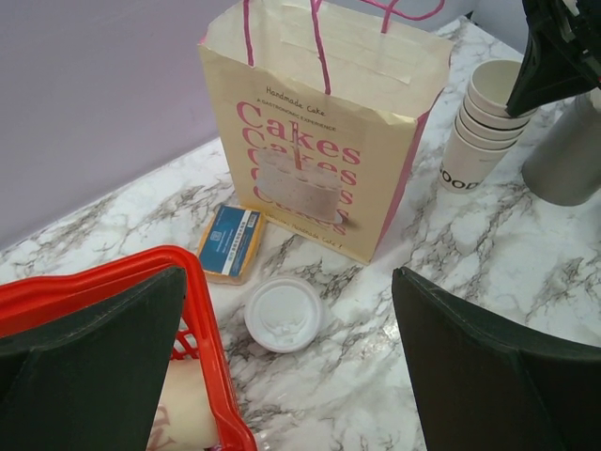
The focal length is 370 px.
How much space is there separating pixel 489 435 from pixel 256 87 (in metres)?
0.318

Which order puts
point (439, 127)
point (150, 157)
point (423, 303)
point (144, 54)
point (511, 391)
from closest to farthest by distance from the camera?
point (511, 391) → point (423, 303) → point (144, 54) → point (150, 157) → point (439, 127)

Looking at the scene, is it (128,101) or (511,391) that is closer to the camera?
(511,391)

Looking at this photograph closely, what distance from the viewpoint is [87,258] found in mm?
528

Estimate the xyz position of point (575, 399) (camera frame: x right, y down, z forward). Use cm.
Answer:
(3.9, 2.5, 5.3)

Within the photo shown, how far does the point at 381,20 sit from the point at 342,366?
1.249ft

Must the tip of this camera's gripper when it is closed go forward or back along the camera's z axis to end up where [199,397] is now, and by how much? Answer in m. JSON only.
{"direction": "forward", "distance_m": 0.163}

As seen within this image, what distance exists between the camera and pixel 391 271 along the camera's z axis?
0.507 m

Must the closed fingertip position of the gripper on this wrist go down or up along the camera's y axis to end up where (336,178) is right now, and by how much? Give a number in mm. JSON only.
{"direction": "up", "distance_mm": 73}

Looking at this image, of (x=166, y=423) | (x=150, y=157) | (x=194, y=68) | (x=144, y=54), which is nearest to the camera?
(x=166, y=423)

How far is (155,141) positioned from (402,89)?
1.280ft

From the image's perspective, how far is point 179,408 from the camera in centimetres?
30.8

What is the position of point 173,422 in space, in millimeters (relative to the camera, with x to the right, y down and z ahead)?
(-109, 162, 306)

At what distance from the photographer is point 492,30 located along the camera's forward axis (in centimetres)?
80.1

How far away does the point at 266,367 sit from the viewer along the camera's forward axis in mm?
448

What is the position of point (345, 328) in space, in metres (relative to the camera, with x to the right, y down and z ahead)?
(0.054, 0.126, 0.470)

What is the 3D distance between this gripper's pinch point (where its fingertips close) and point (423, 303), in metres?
0.057

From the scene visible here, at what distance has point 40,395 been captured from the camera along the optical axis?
6.8 centimetres

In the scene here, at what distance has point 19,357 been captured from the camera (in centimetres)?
6.3

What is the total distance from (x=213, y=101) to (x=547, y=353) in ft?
1.240

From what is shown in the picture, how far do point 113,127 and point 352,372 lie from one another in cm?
46.1

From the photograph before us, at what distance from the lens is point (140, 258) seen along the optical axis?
0.256m

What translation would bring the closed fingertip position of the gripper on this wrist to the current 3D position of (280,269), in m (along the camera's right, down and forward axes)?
(-0.025, 0.036, 0.364)

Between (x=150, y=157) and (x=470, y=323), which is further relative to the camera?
(x=150, y=157)

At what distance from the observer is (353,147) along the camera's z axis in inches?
13.10

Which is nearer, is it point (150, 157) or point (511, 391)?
point (511, 391)

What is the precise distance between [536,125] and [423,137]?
201 millimetres
